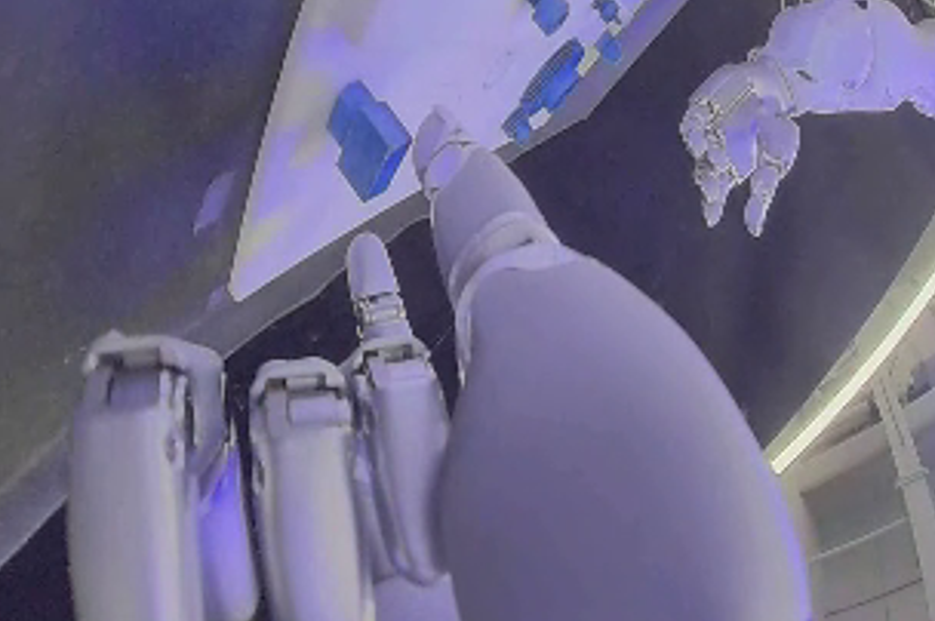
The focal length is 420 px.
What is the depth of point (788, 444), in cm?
199.0
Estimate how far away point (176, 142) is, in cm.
8.0
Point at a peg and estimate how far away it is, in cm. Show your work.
Location: (367, 139)
Edge pixels: (339, 158), (396, 115)
Span in pixels = sqrt((396 - 339)^2 + (158 - 115)^2) = 71 px
Actual span ≈ 2.0 cm
Distance = focal length * actual span / span in pixels = 420 * 2.0 / 71 = 11.8 cm
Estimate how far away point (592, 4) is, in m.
0.241
